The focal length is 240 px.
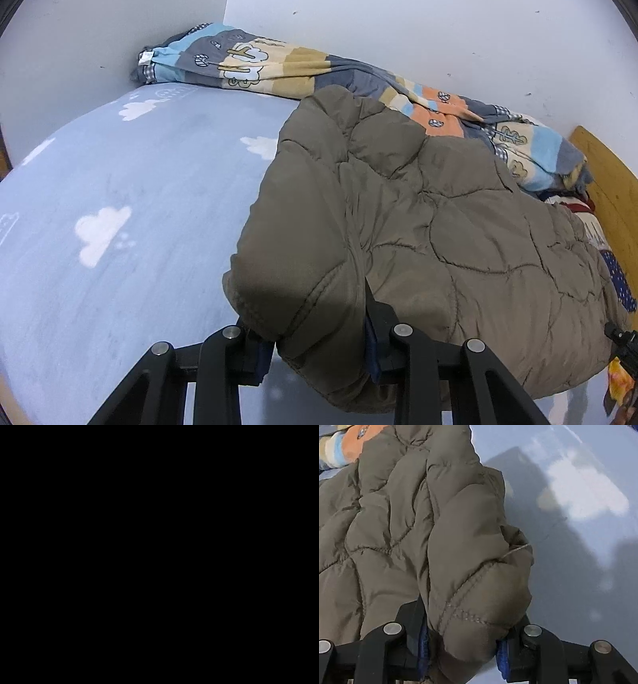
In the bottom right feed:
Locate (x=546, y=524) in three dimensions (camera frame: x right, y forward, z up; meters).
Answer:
(0.084, 0.278, 0.035)

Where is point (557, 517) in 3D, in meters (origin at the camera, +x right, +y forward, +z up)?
(0.099, 0.278, 0.044)

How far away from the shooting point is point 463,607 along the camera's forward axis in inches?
3.31

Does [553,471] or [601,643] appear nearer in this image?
[601,643]

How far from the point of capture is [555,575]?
24.1 centimetres

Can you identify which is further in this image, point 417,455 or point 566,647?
point 417,455

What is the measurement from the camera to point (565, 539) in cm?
25.9

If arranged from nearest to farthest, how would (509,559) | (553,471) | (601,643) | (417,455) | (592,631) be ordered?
(601,643)
(509,559)
(417,455)
(592,631)
(553,471)

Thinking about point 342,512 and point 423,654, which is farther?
point 342,512

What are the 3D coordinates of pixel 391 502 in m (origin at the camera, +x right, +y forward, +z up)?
(-0.062, 0.158, 0.036)

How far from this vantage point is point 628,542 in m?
0.231

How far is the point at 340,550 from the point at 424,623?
0.115 meters

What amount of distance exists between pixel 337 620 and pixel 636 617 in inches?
9.93

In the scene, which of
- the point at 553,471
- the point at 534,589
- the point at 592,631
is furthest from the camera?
the point at 553,471

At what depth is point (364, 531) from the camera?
0.152 m

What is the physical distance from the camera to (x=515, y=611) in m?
0.082

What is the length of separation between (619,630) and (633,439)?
13.21 inches

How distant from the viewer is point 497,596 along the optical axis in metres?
0.080

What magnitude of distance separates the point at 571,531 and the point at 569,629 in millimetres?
115

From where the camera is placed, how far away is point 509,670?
0.069 metres

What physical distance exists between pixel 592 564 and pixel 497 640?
19.0cm

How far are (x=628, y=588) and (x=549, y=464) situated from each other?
220 mm

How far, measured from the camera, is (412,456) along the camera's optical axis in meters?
0.176
